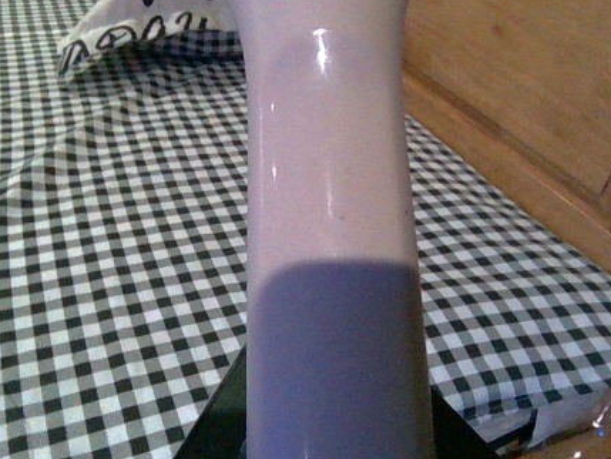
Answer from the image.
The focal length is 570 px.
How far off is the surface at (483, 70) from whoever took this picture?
602 millimetres

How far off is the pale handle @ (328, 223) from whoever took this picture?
73 millimetres

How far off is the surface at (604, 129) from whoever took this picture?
482 millimetres

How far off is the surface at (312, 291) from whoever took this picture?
71 millimetres

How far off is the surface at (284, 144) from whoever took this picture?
79 millimetres

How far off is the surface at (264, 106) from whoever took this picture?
84 millimetres

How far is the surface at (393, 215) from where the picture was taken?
76 millimetres

